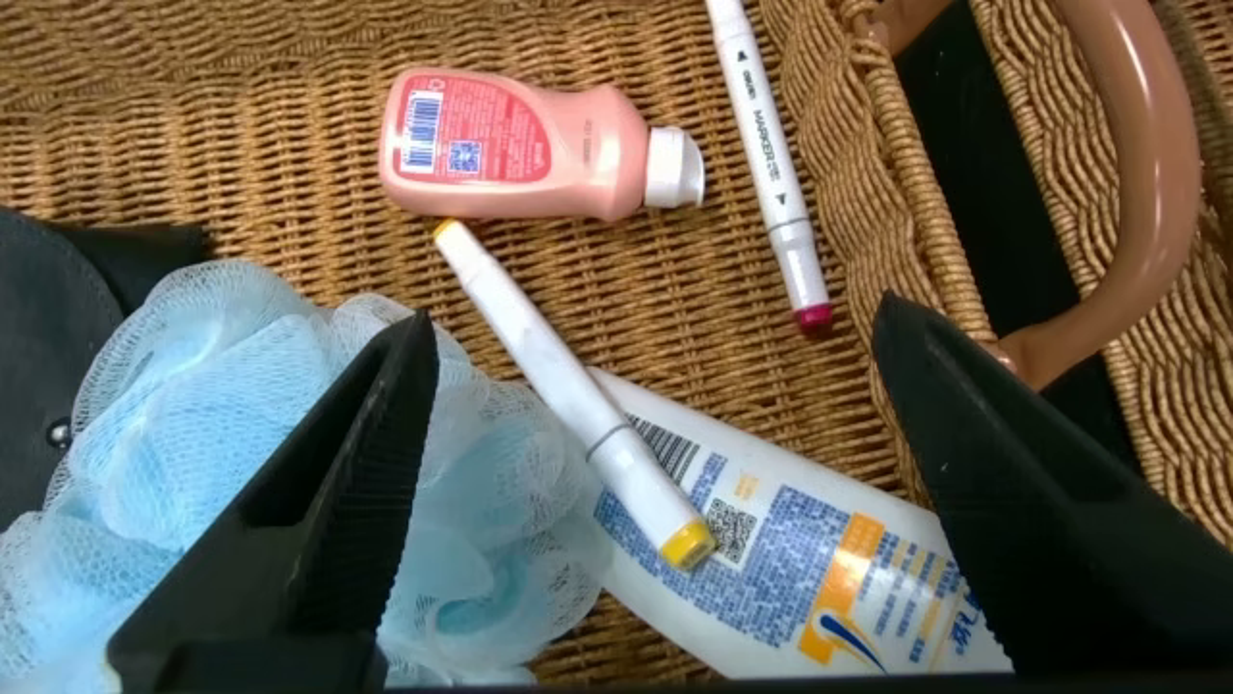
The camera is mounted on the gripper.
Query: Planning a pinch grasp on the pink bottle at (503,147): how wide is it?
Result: 4.4 cm
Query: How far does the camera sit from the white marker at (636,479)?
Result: 16.7 cm
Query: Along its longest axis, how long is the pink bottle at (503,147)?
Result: 11.3 cm
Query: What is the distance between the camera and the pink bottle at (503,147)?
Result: 21.7 cm
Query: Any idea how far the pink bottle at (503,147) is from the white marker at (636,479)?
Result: 12.4 cm
